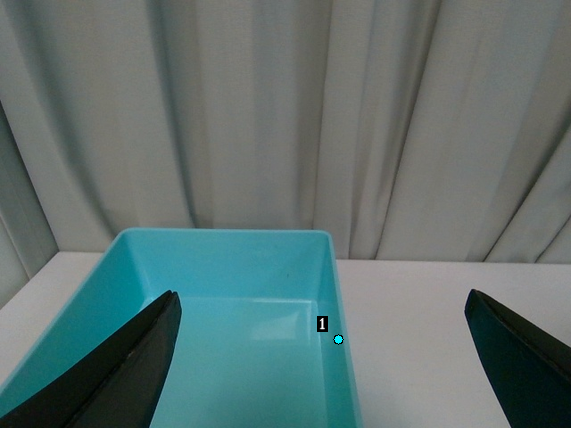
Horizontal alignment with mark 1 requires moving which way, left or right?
right
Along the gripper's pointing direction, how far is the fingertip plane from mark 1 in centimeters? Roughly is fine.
12
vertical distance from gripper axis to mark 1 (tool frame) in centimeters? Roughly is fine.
16 down
